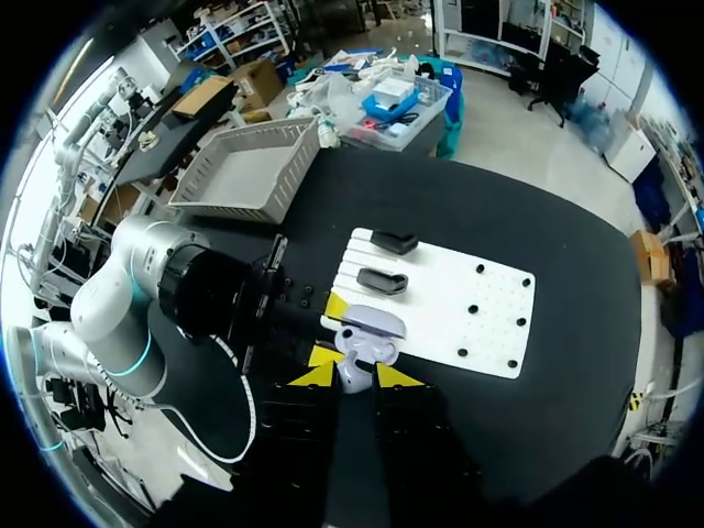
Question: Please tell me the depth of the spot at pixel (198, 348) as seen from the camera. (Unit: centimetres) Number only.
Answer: 35.9

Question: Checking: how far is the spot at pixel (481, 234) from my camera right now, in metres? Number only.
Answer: 0.327

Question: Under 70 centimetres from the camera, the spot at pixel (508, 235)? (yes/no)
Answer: Yes

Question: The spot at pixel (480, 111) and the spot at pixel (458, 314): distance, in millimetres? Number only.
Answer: 2094

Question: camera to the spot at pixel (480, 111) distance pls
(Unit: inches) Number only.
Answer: 56.3

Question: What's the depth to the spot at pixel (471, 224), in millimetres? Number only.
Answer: 335

